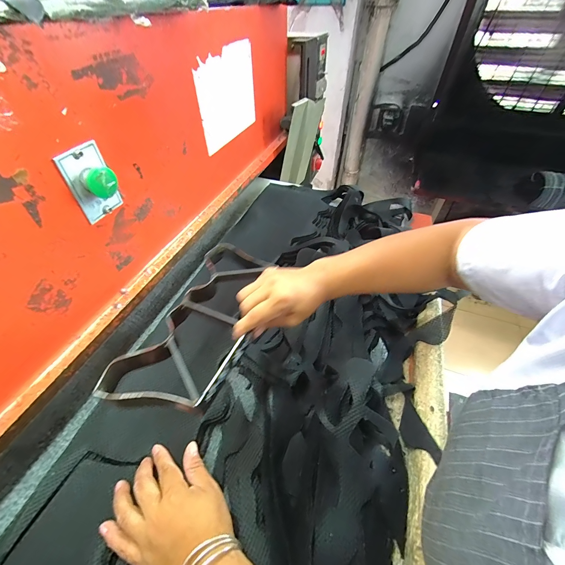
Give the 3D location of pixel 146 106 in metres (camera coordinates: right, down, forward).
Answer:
(-0.203, -0.262, 0.412)

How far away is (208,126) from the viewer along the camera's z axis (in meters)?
0.555

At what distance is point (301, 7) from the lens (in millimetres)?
1217

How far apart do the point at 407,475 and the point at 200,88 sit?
70.6cm

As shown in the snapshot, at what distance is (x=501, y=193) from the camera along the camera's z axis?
4.770 ft

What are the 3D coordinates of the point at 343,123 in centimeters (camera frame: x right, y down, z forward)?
(37.8, -97.9, 170.5)

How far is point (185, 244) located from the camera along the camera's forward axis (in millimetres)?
551

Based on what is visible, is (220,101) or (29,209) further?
(220,101)

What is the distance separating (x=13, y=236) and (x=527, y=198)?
1909 millimetres

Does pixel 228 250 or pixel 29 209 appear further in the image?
pixel 228 250

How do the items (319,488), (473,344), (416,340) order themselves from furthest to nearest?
(473,344), (416,340), (319,488)

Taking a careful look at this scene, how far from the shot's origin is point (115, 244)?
0.423m

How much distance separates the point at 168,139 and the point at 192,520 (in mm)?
526

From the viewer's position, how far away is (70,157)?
12.90 inches

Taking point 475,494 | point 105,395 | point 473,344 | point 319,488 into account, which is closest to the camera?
point 475,494

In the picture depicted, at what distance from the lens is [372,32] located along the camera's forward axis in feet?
4.201

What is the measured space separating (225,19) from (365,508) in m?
0.805

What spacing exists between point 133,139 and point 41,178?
14.4cm

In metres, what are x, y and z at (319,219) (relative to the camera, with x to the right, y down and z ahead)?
(0.096, -0.161, 0.715)

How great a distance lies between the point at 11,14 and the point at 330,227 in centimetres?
55.8

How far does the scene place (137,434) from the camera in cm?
37.0

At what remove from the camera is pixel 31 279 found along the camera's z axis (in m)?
0.325

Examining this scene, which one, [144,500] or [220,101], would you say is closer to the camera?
[144,500]
